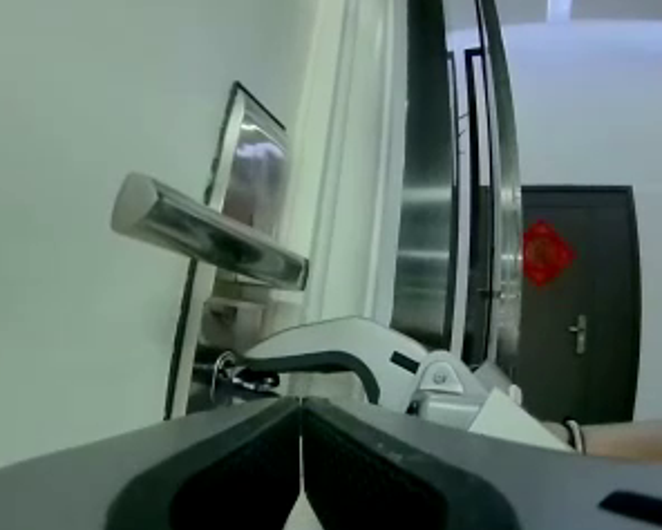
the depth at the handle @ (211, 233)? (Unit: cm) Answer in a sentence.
Its depth is about 12.1 centimetres.
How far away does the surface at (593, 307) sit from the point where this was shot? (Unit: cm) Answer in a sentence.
I'd say 202.4 centimetres.
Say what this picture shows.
A gripper with dark fingers is in front of a shiny metal lever handle on a pale surface, with a person's wrist at the right and a dark door with a red decoration in the background.
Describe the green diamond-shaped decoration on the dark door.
The diamond-shaped decoration on the dark door is red, not green.
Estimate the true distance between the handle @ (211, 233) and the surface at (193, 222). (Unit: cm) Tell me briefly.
Somewhere around 1.1 centimetres.
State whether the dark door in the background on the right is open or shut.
The dark door in the background is shut.
